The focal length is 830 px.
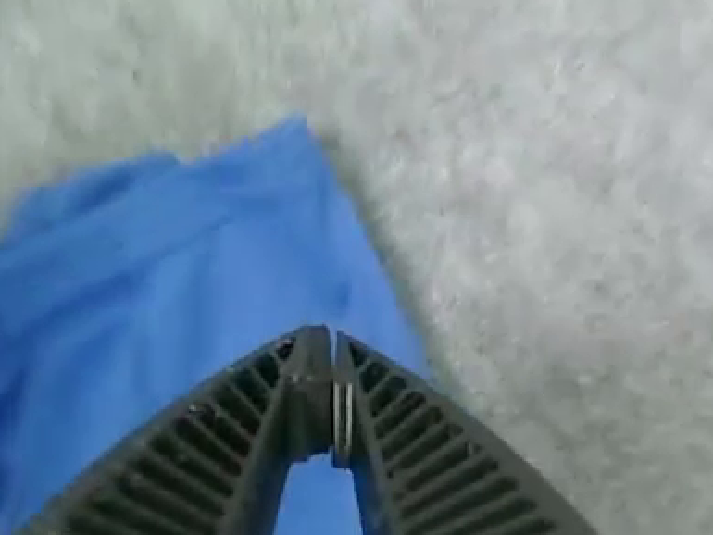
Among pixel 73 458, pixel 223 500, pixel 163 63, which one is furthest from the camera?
pixel 163 63

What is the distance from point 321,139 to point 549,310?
0.287 feet

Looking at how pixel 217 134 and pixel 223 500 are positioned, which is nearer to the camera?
pixel 223 500

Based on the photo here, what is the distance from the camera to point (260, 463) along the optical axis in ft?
0.350

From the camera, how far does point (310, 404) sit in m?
0.123

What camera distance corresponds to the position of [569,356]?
0.258 m

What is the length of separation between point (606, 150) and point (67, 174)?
163 millimetres

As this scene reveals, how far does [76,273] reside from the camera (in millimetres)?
213

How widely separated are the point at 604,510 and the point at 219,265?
0.139m

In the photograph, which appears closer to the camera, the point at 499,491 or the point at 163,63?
the point at 499,491

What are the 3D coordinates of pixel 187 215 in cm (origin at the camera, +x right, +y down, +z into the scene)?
(-4.4, -1.4, 22.0)

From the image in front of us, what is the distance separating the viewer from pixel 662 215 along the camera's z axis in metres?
0.263

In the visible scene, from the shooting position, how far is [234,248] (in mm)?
224

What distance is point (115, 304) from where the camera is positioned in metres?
0.219

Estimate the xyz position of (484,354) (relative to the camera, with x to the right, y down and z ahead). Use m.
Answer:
(0.039, 0.026, 0.254)

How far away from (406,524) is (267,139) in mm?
154

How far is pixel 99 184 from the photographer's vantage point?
8.71 inches
